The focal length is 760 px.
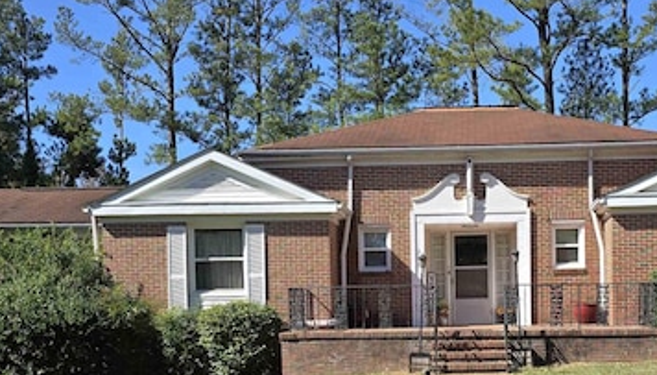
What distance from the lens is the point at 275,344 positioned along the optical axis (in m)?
14.3

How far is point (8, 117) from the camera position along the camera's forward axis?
39205 mm

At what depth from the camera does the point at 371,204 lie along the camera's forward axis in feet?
54.1

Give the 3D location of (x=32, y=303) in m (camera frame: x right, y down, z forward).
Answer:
(-4.85, 1.93, 13.35)

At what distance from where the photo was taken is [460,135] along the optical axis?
55.0 feet

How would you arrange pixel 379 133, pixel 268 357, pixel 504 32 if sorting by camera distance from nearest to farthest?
pixel 268 357 → pixel 379 133 → pixel 504 32

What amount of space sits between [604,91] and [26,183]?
84.9 feet

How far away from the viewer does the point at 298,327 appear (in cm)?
1459

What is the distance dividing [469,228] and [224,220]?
202 inches

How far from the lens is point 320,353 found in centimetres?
1361

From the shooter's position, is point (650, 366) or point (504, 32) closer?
point (650, 366)

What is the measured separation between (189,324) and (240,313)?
35.8 inches

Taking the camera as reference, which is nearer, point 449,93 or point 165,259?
point 165,259

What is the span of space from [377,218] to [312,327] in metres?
2.97

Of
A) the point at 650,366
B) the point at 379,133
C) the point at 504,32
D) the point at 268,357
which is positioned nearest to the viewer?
the point at 650,366

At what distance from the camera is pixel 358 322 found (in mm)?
16015

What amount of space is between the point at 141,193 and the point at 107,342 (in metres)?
3.26

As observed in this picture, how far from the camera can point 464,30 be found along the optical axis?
27.6 meters

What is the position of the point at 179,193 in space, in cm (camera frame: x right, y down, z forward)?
(-293, 11, 1568)

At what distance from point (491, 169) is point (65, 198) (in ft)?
37.8

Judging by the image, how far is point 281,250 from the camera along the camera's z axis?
50.1 ft

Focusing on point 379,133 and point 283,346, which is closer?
point 283,346

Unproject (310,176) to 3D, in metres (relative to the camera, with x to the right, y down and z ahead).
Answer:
(-0.36, -0.24, 16.73)
